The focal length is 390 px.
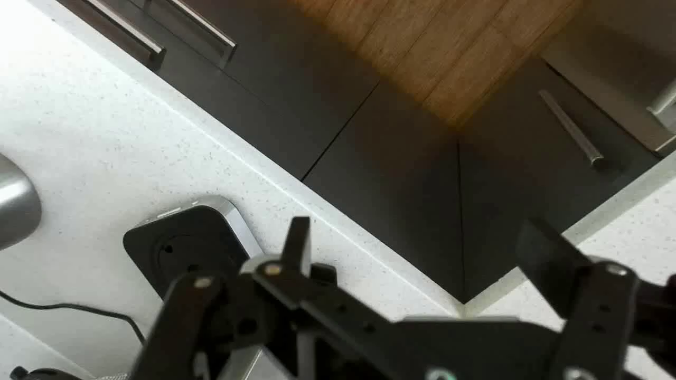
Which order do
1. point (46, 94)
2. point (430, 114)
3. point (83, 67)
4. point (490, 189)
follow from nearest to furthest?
point (83, 67) → point (46, 94) → point (490, 189) → point (430, 114)

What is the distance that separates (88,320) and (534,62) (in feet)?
3.761

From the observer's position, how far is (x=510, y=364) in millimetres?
83

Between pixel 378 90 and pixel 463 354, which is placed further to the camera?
pixel 378 90

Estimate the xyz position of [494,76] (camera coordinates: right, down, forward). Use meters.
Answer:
(0.455, -0.340, 1.148)

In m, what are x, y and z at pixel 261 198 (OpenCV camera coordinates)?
(-0.096, 0.009, 0.464)

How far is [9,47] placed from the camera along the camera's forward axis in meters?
0.457

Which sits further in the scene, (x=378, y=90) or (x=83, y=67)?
(x=378, y=90)

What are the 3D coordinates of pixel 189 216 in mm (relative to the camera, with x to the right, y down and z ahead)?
(-178, 29, 457)

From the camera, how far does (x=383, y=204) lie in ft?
1.959

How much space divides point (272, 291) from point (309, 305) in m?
0.018

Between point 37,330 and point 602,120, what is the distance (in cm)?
100.7

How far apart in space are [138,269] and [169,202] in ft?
0.352

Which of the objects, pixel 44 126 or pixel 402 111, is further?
pixel 402 111

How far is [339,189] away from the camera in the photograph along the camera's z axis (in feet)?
1.833

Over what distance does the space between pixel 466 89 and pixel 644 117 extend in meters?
0.788

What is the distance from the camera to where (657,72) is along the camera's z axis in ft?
1.549

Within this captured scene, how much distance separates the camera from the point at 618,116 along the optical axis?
1.573 feet

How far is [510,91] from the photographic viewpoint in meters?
1.016

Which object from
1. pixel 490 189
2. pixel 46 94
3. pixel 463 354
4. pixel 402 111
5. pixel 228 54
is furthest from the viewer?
pixel 402 111

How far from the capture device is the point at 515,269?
1.493 ft

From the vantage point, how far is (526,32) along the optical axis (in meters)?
1.077

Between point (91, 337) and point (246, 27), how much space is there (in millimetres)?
674
